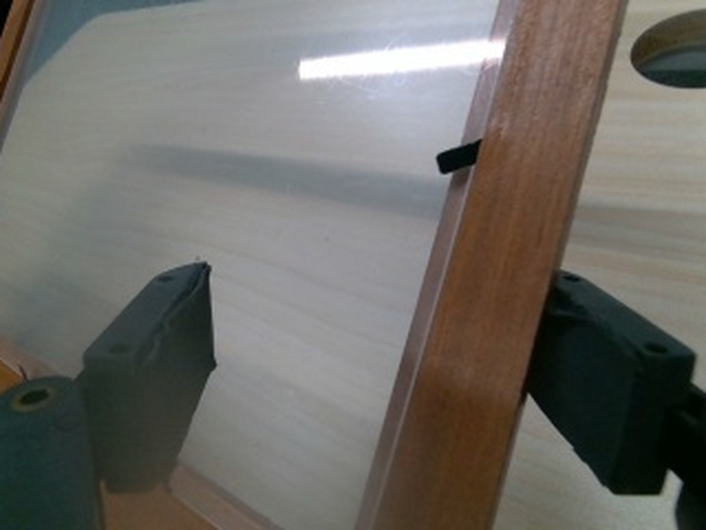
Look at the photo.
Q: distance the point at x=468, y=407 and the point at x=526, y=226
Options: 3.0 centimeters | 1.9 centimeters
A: 3.0 centimeters
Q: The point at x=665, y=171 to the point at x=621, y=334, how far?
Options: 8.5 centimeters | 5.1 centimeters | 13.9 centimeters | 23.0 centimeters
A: 13.9 centimeters
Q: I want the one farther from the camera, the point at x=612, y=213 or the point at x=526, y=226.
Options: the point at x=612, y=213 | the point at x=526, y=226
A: the point at x=612, y=213
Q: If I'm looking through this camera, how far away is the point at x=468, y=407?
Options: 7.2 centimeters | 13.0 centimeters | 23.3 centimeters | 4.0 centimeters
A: 7.2 centimeters
